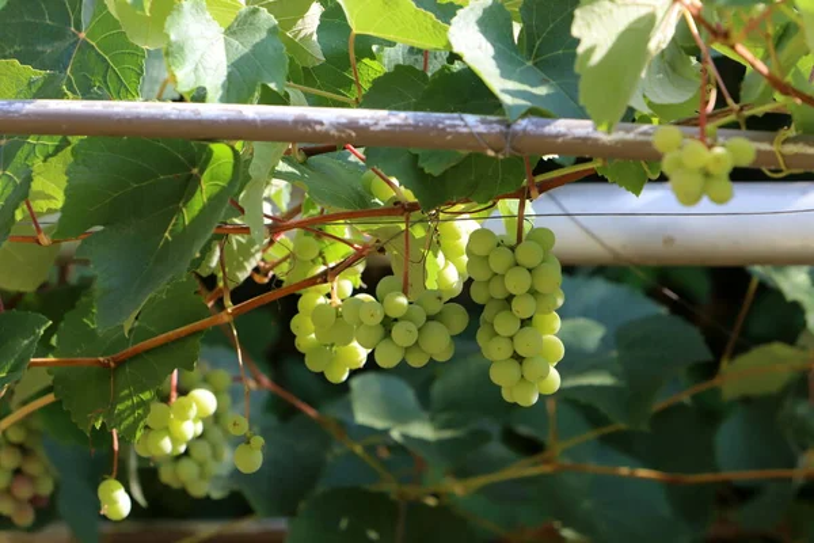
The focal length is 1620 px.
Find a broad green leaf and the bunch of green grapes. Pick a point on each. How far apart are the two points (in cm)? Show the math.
Broad green leaf: pixel (144, 212), depth: about 107.9 cm
Bunch of green grapes: pixel (518, 311), depth: about 102.7 cm
Gap across the image: about 25.3 cm
Depth gap = 107.9 - 102.7 = 5.2 cm
Straight-line distance = sqrt(gap across the image^2 + depth gap^2) = sqrt(25.3^2 + 5.2^2) = 25.8 cm
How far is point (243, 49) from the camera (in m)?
1.02
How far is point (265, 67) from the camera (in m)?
1.02
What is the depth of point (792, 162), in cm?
92.9
